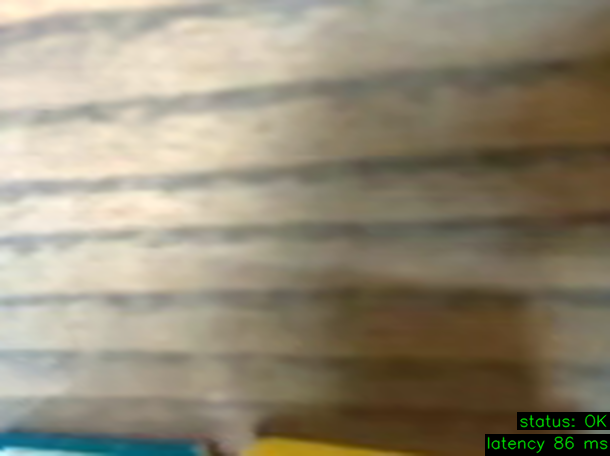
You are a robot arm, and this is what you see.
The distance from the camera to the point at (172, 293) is 10.3 cm.
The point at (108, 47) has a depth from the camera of 9.2 cm.
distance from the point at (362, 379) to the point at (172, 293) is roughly 2.2 cm
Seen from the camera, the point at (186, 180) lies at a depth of 9.5 cm.
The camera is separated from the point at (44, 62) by 9.6 cm.
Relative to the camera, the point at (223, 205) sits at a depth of 9.5 cm.
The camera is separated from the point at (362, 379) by 9.8 cm.
